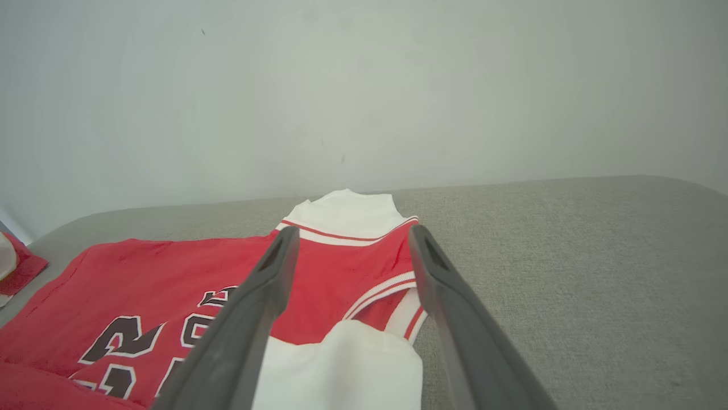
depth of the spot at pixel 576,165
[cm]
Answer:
42.8
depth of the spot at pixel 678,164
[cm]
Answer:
39.7
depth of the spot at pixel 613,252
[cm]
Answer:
21.6
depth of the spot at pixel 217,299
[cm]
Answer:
22.7
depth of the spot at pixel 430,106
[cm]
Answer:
42.4
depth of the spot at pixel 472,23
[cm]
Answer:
36.1
